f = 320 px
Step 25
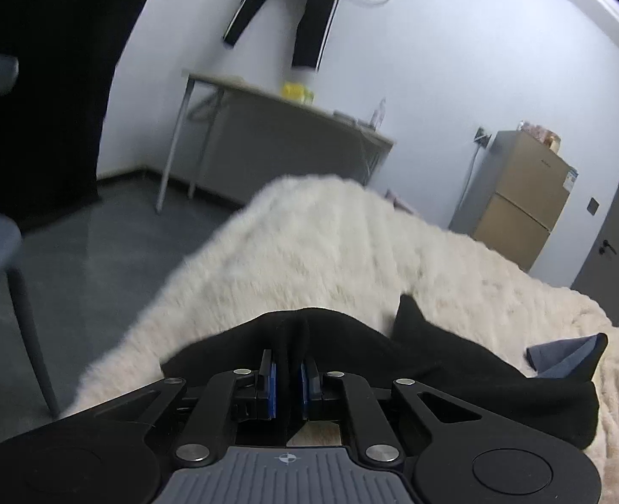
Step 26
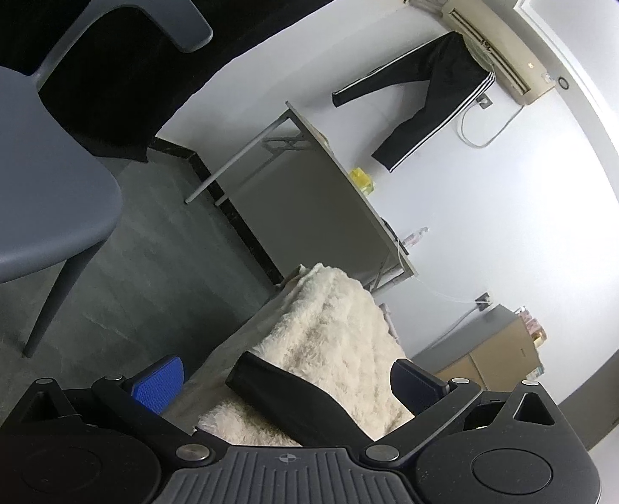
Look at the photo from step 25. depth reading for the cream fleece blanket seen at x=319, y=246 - 16 in
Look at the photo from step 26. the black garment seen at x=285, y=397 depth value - 12 in
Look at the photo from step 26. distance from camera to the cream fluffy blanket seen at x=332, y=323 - 22 in
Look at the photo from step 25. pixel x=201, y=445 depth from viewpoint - 2 in
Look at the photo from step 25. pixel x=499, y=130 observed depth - 58 in
